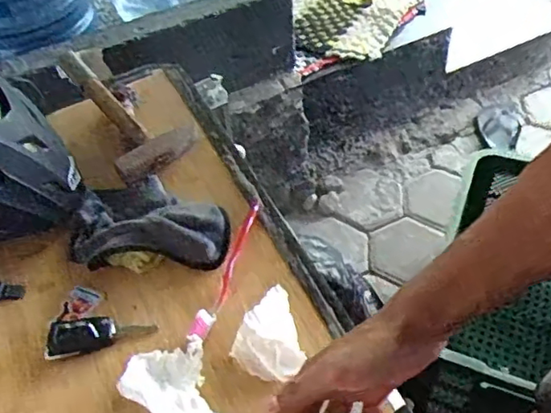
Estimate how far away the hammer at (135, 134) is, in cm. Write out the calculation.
Opposite edges: (64, 52), (136, 182)
Physical span across the line of sight ≈ 19.8 cm
Span in the image = √((136 - 64)² + (182 - 52)²) = 149 px
Focal length ≈ 580 px
Depth = focal length · physical span / span in the image = 580 · 19.8 / 149 = 77.1 cm
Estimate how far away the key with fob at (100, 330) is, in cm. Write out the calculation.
Opposite edges: (45, 359), (154, 324)
Physical span across the line of sight ≈ 12.3 cm
Span in the image = √((154 - 45)² + (359 - 324)²) = 114 px
Depth = focal length · physical span / span in the image = 580 · 12.3 / 114 = 62.6 cm
